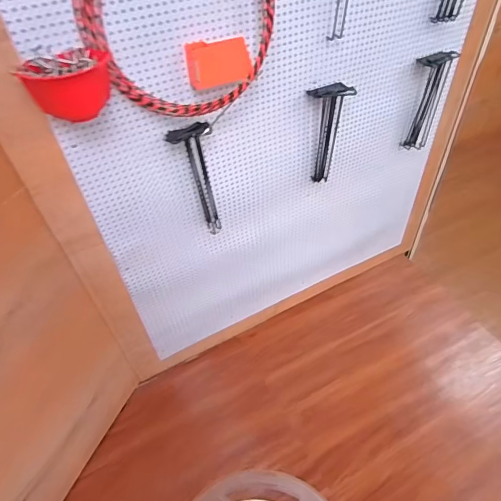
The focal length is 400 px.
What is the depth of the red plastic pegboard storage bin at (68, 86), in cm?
74.9
